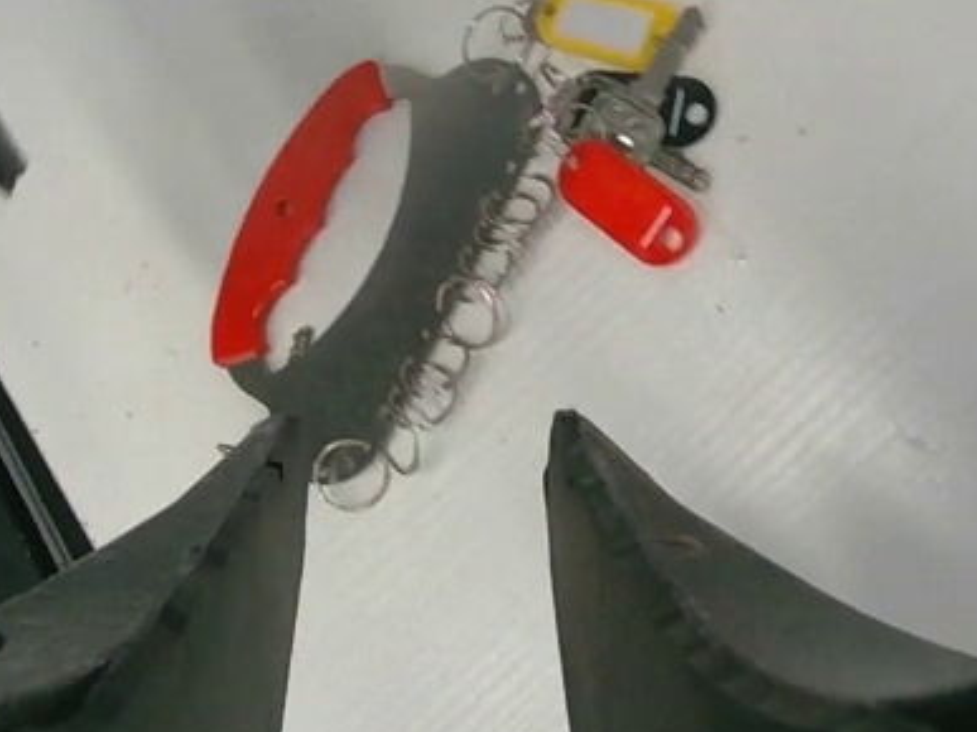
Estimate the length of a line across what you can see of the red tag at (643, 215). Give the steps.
Real size ≈ 4.7 cm
Endpoints: (569, 157), (691, 252)
Size in the image = √((691 - 569)² + (252 - 157)²) = 155 px
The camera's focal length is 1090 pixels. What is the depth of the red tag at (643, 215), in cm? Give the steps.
Distance = focal length · real size / size in the image = 1090 · 4.7 / 155 = 33.1 cm
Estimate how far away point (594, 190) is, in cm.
33.2
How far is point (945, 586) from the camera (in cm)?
27.5
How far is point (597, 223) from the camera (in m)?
0.331
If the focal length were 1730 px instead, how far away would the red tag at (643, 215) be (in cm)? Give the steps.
Distance = focal length · real size / size in the image = 1730 · 4.7 / 155 = 52.5 cm
